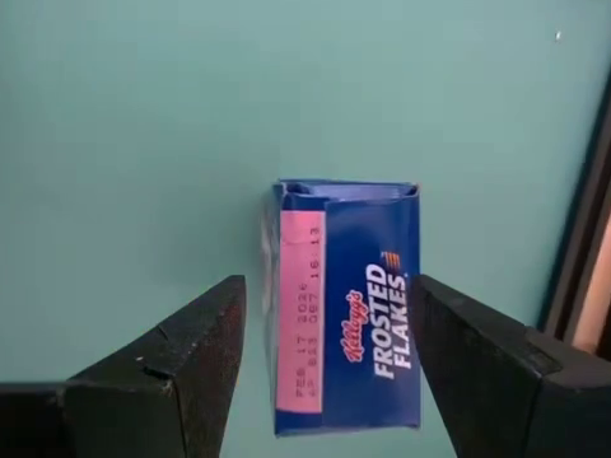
How far do the arm's fingertips sit from the black frame bar at (606,191)? Use cm.
about 21.5 cm
